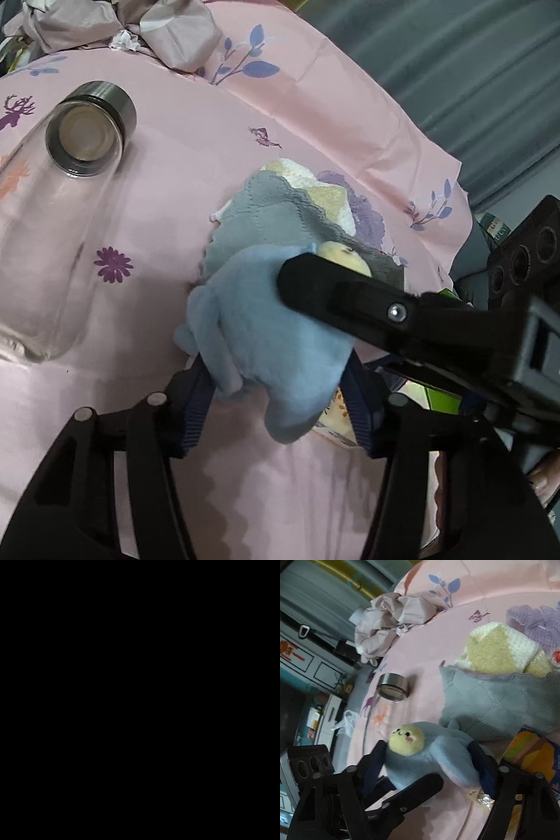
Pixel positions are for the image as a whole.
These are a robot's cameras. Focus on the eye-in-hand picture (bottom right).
| measured depth of the orange tissue pack located at x=536, y=756 (cm) | 7 |
| nearer the camera, the grey quilted cloth located at x=504, y=707 or the point at x=536, y=691 | point at x=536, y=691 |
| depth at the point at x=329, y=675 (cm) | 185 |
| farther one between the point at x=460, y=759 and the point at x=373, y=630 | point at x=373, y=630 |
| sensor-to-point at x=409, y=792 distance (cm) | 8 |
| farther one between the point at x=524, y=683 and the point at x=385, y=598 | point at x=385, y=598 |
